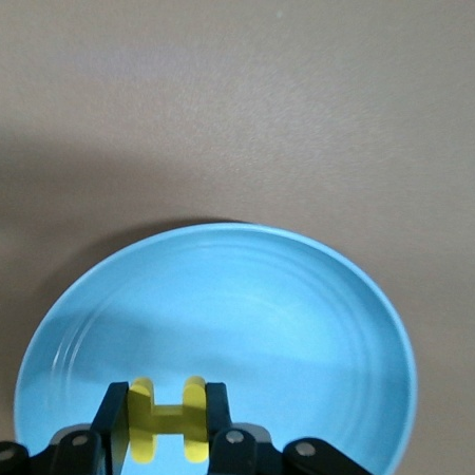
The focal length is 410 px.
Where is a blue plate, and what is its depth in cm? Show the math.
Location: (257, 308)
Endpoints: (37, 330), (413, 359)
Size in pixels = √((413 - 37)² + (359 - 330)²) = 377 px
Real size ≈ 17.6 cm
Distance = focal length · real size / size in pixels = 410 · 17.6 / 377 = 19.1 cm
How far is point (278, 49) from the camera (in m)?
0.182
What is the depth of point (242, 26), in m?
0.179
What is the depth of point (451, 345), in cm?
22.6
